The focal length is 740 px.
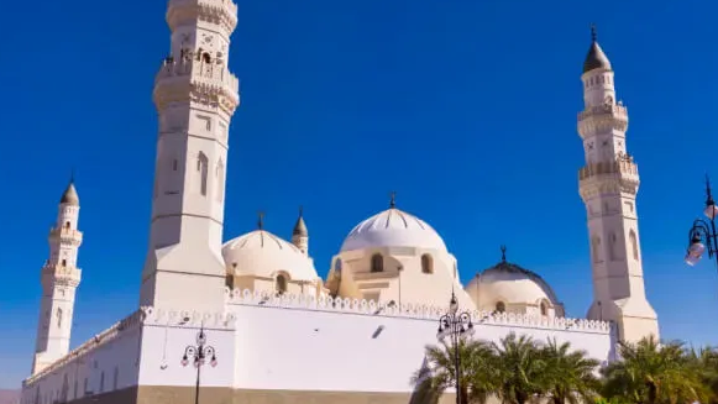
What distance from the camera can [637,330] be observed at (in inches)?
1481

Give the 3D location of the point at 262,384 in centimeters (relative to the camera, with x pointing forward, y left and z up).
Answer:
(2809, 366, -695)

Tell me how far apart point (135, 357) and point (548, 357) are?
17.2 metres

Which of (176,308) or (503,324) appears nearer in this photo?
(176,308)

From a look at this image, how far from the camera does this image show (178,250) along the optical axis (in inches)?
1073

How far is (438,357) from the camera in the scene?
3166 centimetres

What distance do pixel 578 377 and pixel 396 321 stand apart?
838 cm

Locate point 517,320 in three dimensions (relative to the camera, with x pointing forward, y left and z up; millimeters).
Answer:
(35194, -7581, -5687)

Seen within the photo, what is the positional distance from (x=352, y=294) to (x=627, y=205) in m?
15.5

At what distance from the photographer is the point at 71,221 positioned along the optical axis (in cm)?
5212

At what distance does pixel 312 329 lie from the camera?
29805mm

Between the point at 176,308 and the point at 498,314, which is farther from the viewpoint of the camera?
the point at 498,314

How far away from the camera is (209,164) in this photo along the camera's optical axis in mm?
28936

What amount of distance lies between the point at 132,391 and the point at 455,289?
18.1m

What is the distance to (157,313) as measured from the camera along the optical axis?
85.2ft

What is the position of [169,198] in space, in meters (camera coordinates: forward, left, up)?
(28.12, 7.14, 0.14)

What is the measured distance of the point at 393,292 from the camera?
120 feet

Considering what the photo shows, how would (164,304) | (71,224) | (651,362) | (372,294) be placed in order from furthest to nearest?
1. (71,224)
2. (372,294)
3. (651,362)
4. (164,304)

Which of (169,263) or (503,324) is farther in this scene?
(503,324)

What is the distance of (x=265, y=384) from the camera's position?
2815 cm

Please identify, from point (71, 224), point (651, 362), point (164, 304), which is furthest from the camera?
point (71, 224)

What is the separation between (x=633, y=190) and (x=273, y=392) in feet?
75.1

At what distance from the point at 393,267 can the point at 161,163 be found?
1364cm
